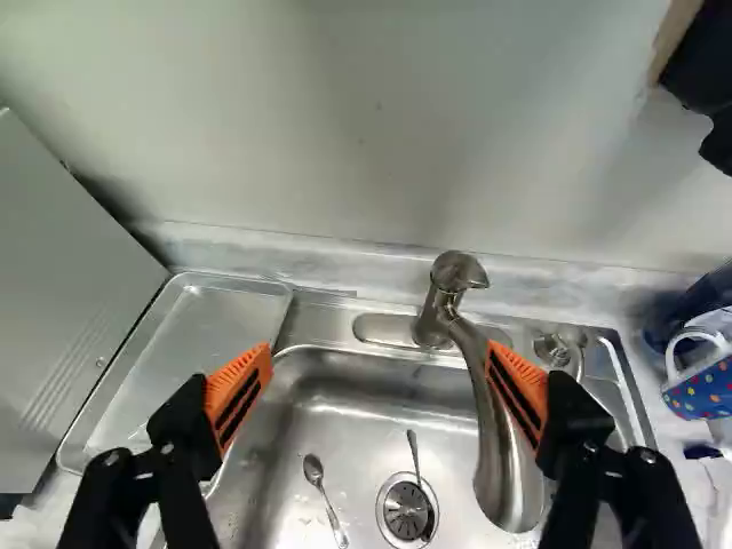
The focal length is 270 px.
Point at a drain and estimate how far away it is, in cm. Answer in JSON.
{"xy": [405, 506], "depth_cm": 50.6}
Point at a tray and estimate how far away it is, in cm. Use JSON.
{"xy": [204, 319], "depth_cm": 47.9}
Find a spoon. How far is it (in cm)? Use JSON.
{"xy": [313, 471], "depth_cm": 52.7}
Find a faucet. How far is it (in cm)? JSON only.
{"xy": [455, 273], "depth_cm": 30.4}
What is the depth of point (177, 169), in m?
0.39
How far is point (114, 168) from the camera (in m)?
0.40
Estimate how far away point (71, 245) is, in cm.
34.0
